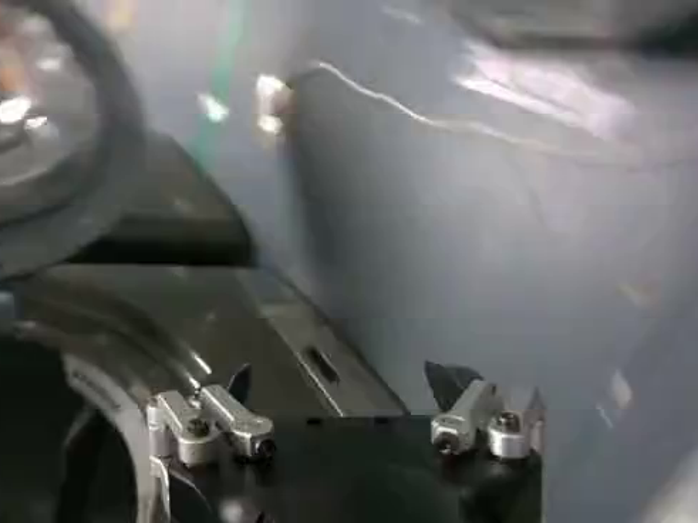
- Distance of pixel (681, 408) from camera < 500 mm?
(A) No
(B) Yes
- (B)
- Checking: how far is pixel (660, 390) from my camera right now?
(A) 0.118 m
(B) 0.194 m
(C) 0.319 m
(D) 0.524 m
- (C)
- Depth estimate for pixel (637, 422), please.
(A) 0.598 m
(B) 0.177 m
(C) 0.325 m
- (C)
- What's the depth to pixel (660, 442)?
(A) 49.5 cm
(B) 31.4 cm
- (B)
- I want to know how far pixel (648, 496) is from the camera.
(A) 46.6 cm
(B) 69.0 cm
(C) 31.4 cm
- (C)
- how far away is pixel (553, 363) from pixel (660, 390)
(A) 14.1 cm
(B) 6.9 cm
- (B)
